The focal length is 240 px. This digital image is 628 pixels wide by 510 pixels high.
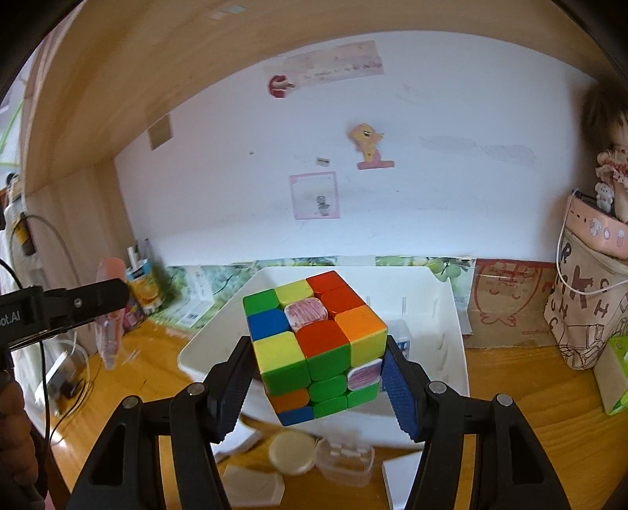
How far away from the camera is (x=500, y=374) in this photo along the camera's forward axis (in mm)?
232

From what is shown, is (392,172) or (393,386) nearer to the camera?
(393,386)

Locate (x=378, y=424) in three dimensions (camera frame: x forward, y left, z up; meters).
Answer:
(0.165, -0.049, -0.119)

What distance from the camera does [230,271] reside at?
465mm

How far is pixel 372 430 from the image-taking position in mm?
176

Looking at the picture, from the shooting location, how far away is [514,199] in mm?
242

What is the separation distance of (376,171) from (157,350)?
50.9 centimetres

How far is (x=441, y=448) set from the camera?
45mm

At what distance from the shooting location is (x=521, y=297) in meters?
0.30

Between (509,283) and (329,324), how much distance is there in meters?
0.36

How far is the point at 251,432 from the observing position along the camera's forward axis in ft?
0.72

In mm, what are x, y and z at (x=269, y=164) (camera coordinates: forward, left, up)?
(337, 73, 171)

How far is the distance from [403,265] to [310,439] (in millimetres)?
267

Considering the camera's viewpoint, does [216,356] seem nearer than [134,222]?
Yes

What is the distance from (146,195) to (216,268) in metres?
0.27

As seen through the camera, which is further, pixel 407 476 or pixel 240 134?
pixel 240 134

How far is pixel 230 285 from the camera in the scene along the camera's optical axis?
1.596ft

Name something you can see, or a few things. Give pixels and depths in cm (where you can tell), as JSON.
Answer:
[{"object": "scrambled colour cube", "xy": [314, 337], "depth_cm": 9.5}, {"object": "round cream lid", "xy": [293, 451], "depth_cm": 20.0}, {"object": "clear small case", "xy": [345, 461]}]
